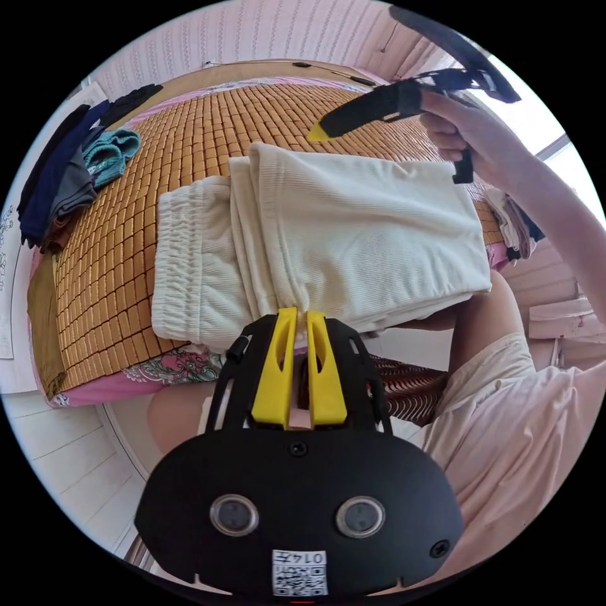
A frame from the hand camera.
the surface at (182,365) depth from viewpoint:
221 mm.
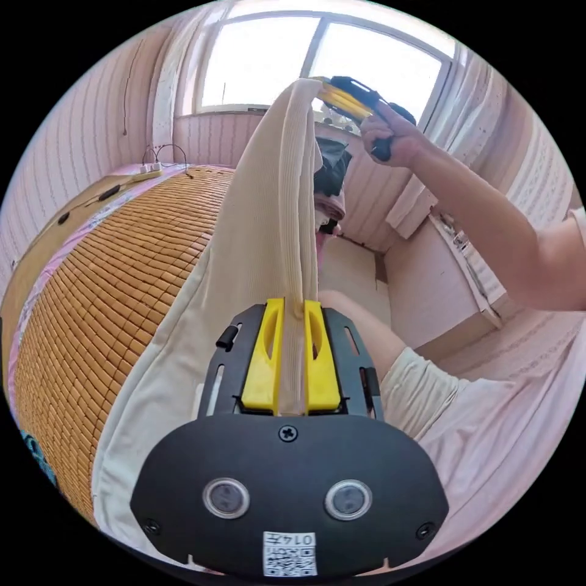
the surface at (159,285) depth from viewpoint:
365 mm.
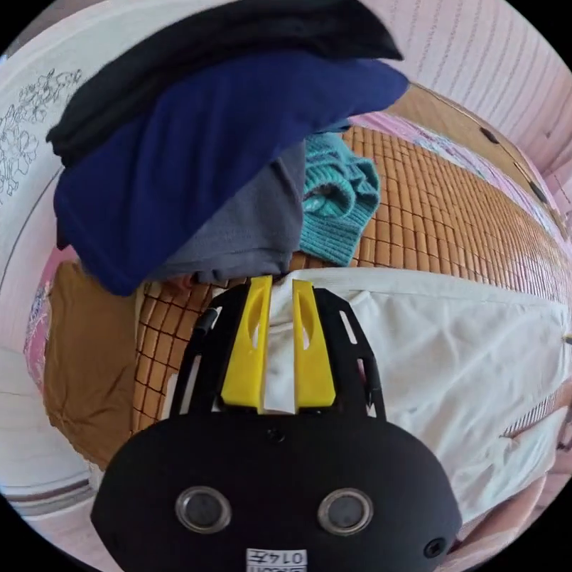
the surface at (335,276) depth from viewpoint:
273 mm.
